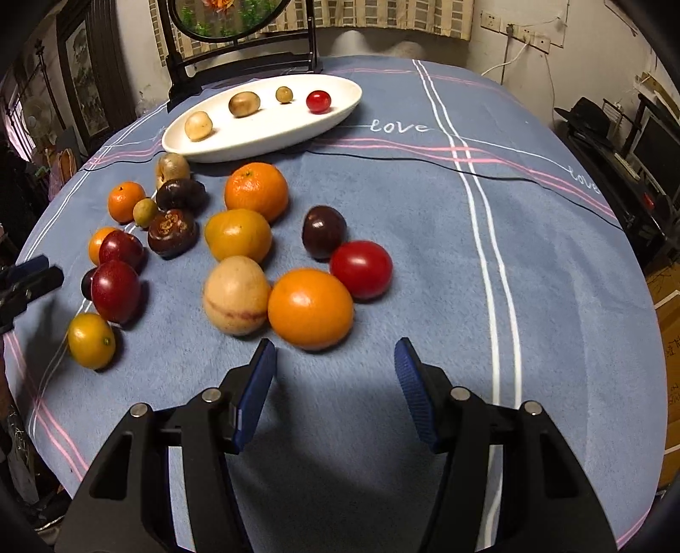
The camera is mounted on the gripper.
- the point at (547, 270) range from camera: 14.1 centimetres.
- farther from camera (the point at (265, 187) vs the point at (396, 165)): The point at (396, 165).
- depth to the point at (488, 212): 17.2 centimetres.
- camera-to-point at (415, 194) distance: 18.6 centimetres.
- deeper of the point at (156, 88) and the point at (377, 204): The point at (156, 88).
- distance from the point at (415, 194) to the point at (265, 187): 10.9 centimetres.
